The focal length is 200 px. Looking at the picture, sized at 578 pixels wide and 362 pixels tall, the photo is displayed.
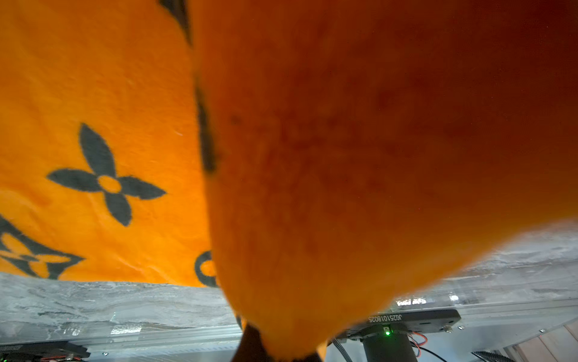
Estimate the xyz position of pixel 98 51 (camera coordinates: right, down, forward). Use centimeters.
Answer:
(-6.1, -4.0, 6.9)

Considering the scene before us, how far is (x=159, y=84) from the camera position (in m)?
0.07

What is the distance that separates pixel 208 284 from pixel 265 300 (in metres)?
0.10

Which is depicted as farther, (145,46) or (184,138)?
(184,138)

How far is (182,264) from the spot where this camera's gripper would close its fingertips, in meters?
0.09

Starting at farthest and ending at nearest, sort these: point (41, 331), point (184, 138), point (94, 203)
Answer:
point (41, 331) → point (94, 203) → point (184, 138)

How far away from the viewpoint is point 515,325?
1.074 ft

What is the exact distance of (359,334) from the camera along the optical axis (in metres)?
0.30

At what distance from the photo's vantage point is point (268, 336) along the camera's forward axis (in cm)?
6.4

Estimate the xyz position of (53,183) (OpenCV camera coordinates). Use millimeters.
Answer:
(-115, 2, 102)

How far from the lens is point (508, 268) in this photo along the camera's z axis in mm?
203

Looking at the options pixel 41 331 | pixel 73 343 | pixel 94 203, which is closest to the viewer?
pixel 94 203

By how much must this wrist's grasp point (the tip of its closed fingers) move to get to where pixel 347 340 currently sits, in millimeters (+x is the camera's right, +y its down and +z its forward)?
(105, 181, 218)

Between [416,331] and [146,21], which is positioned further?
[416,331]

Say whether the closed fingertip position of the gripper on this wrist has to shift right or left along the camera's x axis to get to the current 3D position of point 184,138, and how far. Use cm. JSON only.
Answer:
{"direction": "left", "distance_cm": 4.2}

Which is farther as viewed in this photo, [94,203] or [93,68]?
[94,203]

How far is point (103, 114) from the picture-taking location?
0.264 feet

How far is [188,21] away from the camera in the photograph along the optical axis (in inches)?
2.55

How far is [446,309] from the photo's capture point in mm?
280

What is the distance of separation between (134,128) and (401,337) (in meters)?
0.36

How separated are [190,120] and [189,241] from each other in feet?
0.26

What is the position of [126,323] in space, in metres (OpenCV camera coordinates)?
(-0.199, 0.174, 0.262)

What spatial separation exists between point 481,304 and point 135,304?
431mm

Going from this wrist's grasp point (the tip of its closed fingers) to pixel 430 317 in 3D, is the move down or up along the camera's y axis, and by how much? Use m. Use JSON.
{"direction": "down", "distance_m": 0.129}

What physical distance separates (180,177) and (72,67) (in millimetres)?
52

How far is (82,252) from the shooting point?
0.434 feet

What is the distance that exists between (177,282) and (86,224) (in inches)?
2.87
